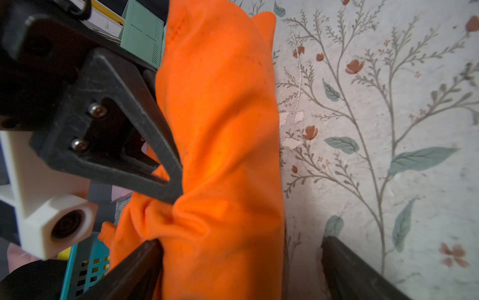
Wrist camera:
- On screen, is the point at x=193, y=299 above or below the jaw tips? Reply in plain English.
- In the 2D image, the point at x=193, y=299 is below the jaw tips.
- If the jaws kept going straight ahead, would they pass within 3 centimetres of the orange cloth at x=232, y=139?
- no
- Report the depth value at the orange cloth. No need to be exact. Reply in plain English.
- The camera is separated from the orange cloth by 7 centimetres.
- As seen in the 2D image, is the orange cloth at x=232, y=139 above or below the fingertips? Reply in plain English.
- In the 2D image, the orange cloth at x=232, y=139 is above the fingertips.
